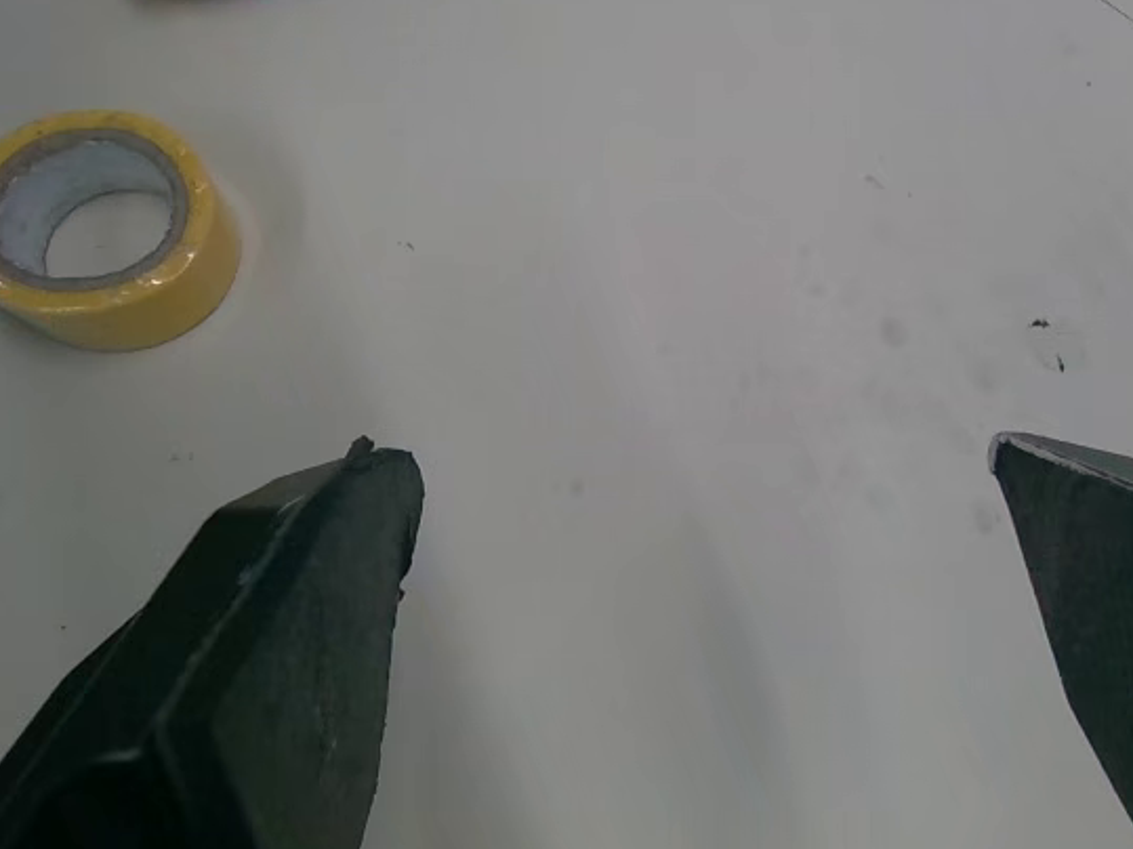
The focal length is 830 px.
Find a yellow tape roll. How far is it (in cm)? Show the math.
Location: (59, 162)
Endpoints: (111, 112), (111, 349)
Size in pixels = 349 - 112 = 237 px
True size ≈ 4.8 cm
Distance from the camera = focal length * true size / size in pixels = 830 * 4.8 / 237 = 16.8 cm
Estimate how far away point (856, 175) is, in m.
0.206
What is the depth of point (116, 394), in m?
0.159
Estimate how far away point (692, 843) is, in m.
0.146
